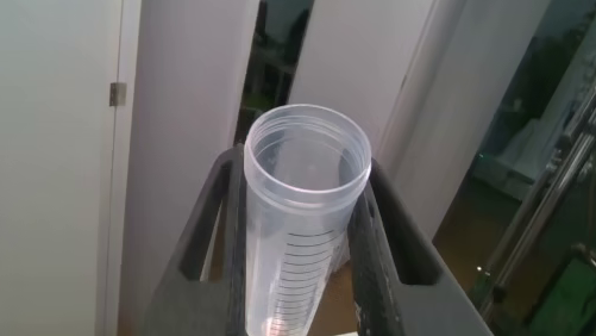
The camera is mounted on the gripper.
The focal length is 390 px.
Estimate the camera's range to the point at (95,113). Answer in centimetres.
69

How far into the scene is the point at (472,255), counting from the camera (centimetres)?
235

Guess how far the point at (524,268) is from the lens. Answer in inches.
39

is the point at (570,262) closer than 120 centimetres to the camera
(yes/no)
No

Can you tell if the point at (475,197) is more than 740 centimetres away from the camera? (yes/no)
No

